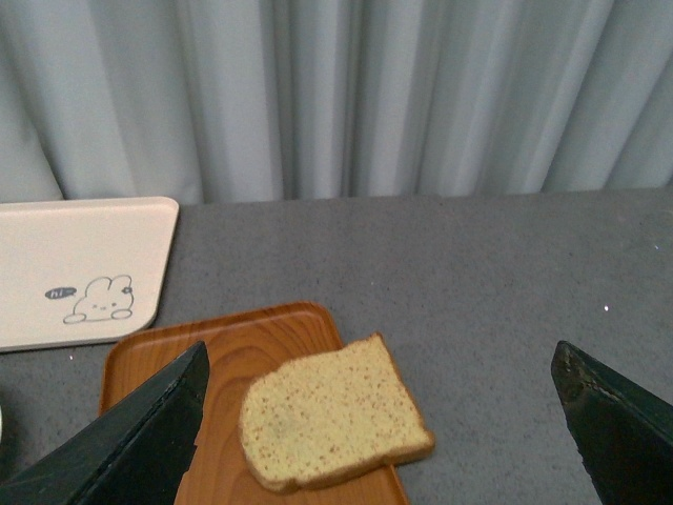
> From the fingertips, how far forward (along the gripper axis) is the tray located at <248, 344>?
around 247 millimeters
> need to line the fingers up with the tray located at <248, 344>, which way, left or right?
left
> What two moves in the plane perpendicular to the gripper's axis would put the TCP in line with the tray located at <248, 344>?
left: 98 millimeters, down: 219 millimeters
